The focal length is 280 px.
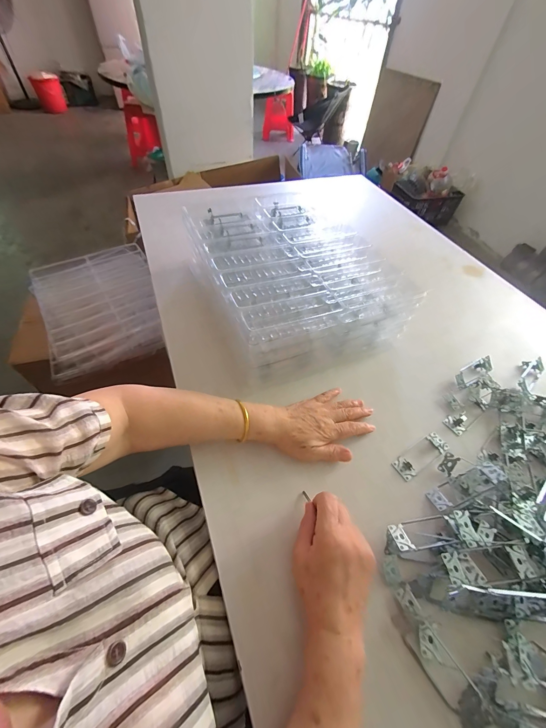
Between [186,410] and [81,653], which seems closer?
[81,653]

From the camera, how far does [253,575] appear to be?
1.210 feet

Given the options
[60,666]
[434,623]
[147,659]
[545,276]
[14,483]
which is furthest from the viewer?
[545,276]

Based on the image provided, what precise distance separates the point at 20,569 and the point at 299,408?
0.357 meters

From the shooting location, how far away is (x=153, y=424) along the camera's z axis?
0.380 metres

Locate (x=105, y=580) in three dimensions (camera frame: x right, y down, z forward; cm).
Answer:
(-12.3, 15.8, 20.9)

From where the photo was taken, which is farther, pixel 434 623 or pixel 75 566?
pixel 434 623

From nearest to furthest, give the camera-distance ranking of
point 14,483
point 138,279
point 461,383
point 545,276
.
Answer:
point 14,483
point 461,383
point 138,279
point 545,276

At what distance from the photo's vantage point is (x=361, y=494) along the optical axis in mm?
434

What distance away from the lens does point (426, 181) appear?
2142 mm

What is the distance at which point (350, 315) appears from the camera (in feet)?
1.637

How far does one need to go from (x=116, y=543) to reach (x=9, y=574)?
0.214ft

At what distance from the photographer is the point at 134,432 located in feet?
1.222

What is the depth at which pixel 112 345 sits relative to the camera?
78.0cm

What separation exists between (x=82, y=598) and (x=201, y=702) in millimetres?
120

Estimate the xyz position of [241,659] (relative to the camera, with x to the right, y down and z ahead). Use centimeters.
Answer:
(-3.6, 33.1, 31.9)

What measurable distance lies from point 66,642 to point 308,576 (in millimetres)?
225

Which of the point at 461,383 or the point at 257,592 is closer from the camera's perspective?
the point at 257,592

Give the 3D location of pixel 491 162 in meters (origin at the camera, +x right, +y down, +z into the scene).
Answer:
(1.505, -1.386, 1.958)

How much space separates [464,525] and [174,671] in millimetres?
357

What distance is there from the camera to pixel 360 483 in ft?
1.466

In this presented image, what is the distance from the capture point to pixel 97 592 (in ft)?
0.654

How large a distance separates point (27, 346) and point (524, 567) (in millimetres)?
1248
